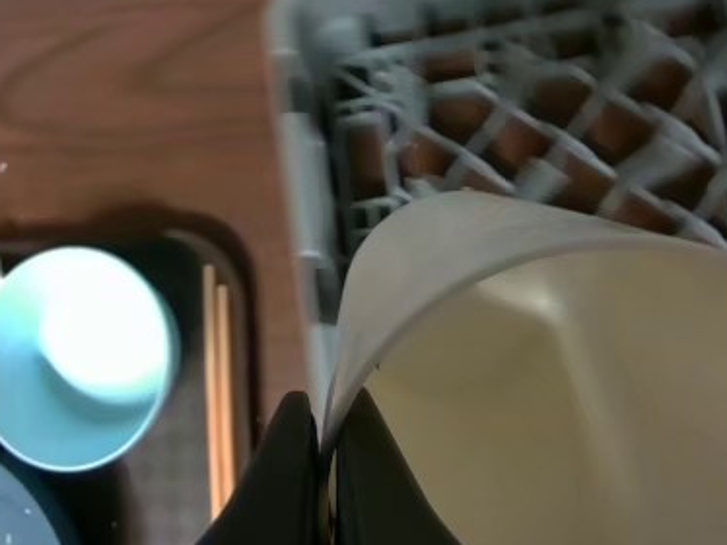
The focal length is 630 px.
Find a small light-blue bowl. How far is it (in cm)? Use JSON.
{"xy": [78, 339], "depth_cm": 38.5}
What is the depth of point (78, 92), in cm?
42.4
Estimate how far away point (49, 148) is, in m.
0.422
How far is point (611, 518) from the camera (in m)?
0.130
